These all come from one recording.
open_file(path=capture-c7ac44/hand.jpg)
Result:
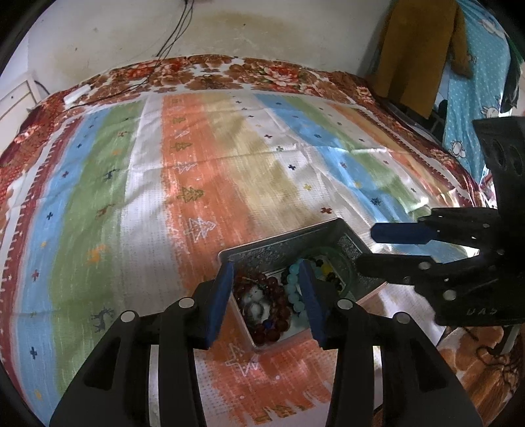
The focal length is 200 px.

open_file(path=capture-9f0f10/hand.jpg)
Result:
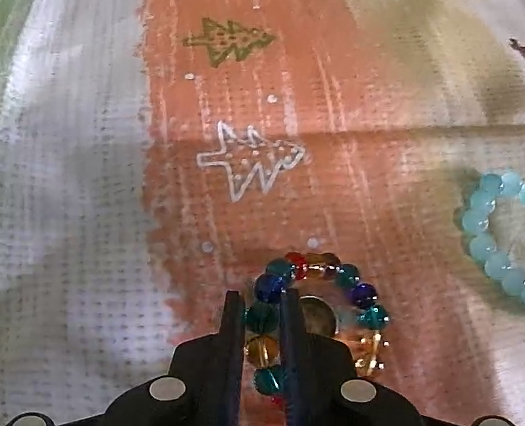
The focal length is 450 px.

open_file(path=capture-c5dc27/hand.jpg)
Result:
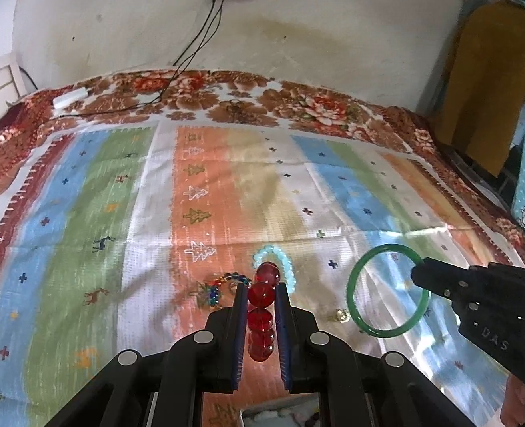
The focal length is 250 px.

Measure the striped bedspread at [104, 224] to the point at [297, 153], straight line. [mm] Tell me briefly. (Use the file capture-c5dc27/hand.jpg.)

Approximately 470 millimetres.

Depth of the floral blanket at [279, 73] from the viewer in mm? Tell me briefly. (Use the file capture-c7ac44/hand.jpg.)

Estimated at 811 millimetres.

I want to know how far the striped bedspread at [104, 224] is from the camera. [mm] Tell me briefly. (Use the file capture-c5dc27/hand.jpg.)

319 millimetres.

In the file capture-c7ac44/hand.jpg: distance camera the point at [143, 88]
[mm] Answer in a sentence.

It's about 558 millimetres away.

